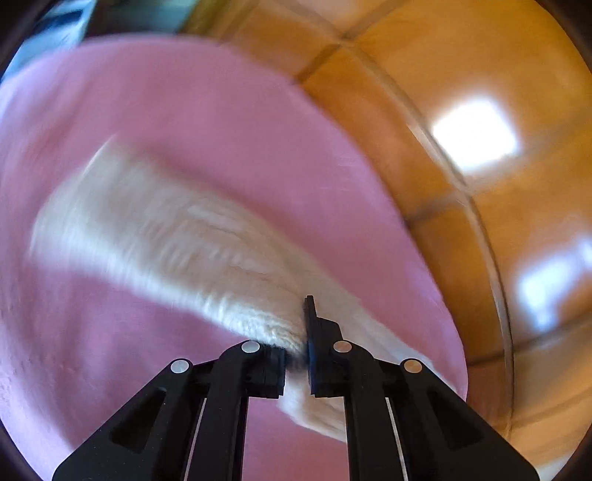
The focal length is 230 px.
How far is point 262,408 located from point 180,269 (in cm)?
9.9

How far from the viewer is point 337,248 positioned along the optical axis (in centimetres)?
22.5

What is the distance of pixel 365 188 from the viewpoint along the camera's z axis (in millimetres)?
324

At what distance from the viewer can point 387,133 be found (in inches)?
14.08

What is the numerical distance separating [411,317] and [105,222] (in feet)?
1.07

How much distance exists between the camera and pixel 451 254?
0.36 metres

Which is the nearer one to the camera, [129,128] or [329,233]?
[129,128]

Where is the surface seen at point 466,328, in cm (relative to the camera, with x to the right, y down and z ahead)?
(36.6, 17.4, 37.5)

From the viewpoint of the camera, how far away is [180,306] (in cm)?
11.3

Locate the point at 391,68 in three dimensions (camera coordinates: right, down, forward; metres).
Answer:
(0.173, -0.328, 0.296)

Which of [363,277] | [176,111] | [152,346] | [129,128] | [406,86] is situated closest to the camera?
[152,346]

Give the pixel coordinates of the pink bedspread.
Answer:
(204,111)

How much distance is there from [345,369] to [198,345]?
83mm

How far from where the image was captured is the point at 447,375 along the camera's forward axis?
0.966 ft

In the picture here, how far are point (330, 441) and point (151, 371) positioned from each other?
14.1cm

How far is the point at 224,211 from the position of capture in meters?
0.15

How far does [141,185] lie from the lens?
120mm

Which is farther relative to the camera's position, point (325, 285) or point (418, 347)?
point (418, 347)
